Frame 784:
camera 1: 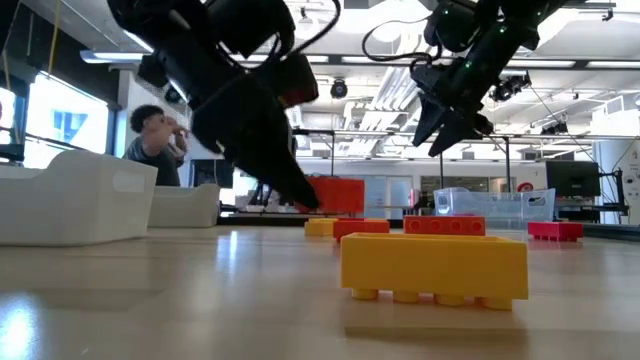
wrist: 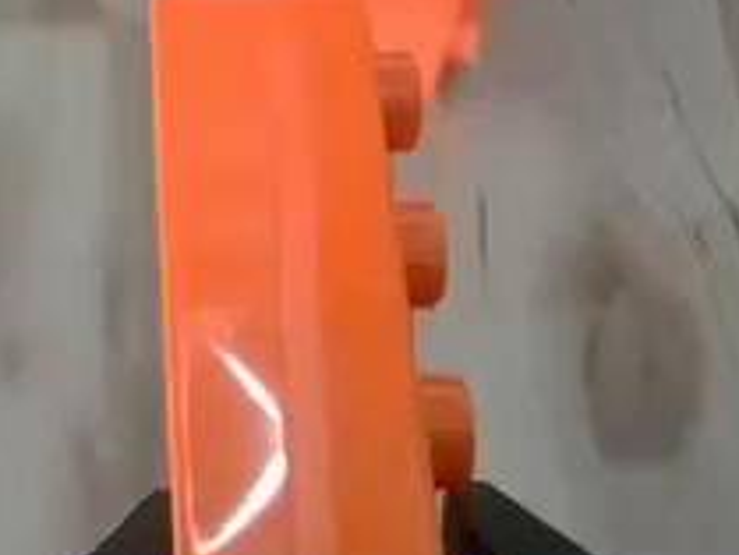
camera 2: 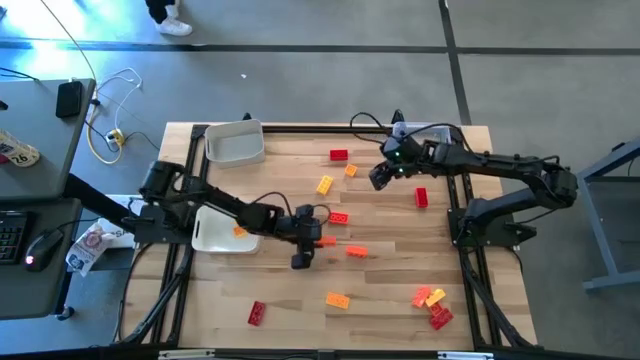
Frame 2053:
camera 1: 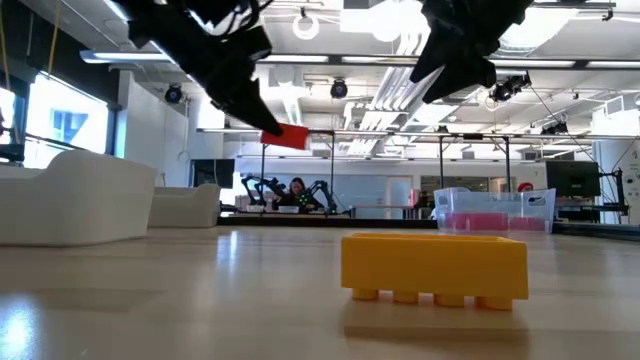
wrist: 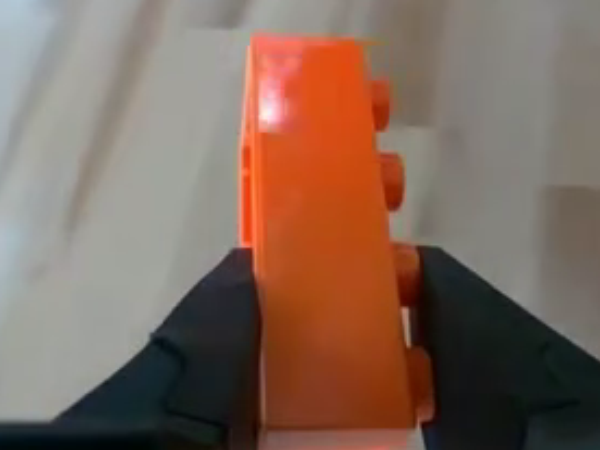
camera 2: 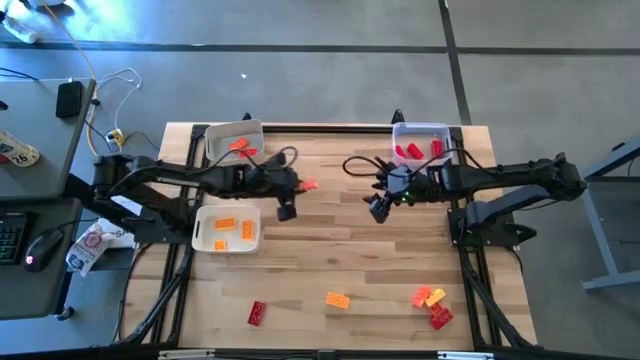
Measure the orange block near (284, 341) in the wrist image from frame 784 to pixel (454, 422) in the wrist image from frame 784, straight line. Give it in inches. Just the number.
0.6

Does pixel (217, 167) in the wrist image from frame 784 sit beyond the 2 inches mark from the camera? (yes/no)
Yes

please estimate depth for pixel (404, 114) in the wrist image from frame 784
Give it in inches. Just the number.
4.0

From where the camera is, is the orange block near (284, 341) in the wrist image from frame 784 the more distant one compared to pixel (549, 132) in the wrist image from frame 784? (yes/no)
No

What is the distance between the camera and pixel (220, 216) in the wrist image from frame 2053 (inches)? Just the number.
11.1

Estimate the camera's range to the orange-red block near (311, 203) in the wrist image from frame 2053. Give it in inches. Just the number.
4.0

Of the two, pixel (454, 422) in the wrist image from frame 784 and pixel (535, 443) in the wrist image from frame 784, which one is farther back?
pixel (535, 443) in the wrist image from frame 784

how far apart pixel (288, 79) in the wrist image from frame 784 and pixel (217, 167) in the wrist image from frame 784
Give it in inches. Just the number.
0.4

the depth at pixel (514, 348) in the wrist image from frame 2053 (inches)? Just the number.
3.0

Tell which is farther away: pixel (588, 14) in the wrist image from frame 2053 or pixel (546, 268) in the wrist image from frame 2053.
pixel (588, 14) in the wrist image from frame 2053

